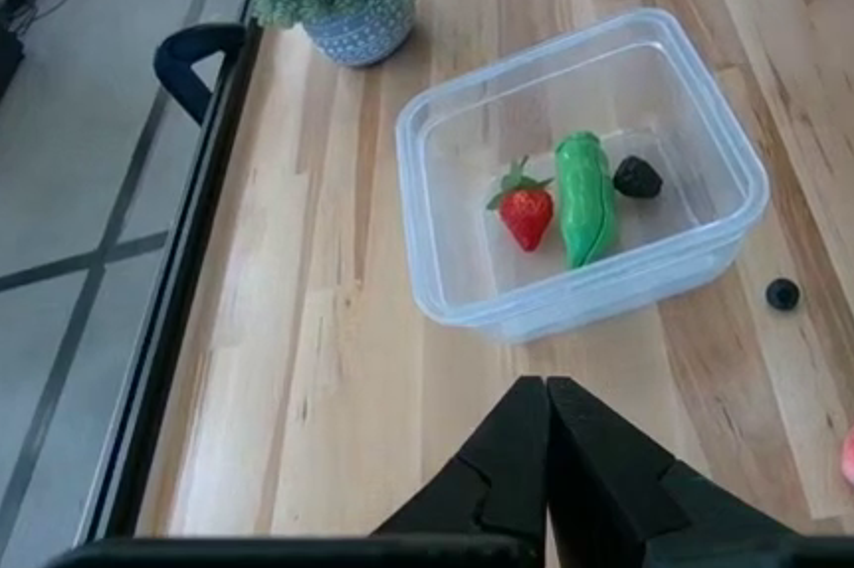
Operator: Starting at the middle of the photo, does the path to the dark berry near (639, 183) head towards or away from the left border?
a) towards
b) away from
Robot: b
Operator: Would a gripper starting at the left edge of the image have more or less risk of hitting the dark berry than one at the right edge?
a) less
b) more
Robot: a
